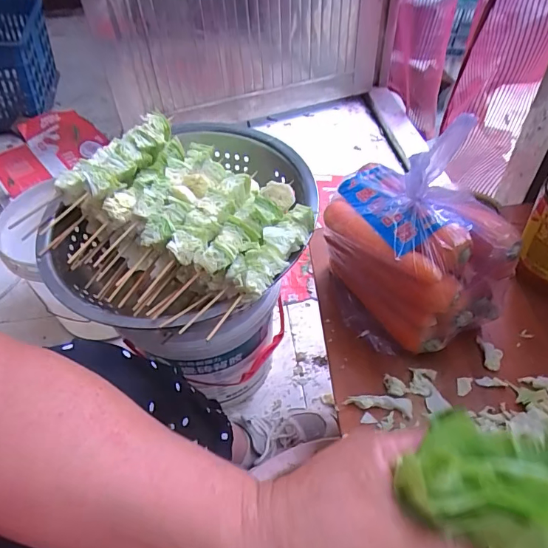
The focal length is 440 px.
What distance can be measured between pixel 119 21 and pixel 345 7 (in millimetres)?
839

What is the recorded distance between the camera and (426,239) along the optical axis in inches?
16.95

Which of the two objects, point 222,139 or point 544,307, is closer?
point 544,307

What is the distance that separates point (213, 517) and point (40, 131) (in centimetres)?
128.3

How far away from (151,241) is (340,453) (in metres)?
0.331

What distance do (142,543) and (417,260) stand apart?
1.067 feet

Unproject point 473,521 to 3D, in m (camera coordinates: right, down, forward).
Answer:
(0.086, 0.106, 0.190)

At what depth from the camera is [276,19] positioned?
138.1cm

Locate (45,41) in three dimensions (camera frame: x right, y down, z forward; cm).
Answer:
(-61.8, -62.8, 119.3)

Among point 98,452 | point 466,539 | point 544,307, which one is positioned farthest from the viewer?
point 544,307

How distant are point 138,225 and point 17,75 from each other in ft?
2.942

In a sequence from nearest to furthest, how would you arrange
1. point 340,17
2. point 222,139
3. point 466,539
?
point 466,539 → point 222,139 → point 340,17

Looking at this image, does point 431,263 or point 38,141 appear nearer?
point 431,263

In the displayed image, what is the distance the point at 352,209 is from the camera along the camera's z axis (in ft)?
1.580

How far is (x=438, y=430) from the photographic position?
0.201 m

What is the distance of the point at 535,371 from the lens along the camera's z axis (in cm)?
49.4

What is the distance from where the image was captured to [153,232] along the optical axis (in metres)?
0.479

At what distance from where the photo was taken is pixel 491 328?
52.1cm

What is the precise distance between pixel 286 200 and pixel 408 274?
16.2 centimetres

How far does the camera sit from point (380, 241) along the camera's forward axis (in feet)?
1.454

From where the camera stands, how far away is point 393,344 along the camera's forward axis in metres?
0.517

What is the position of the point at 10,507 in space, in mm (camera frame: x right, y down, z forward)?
(-130, 115, 218)

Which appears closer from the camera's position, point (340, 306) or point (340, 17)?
point (340, 306)
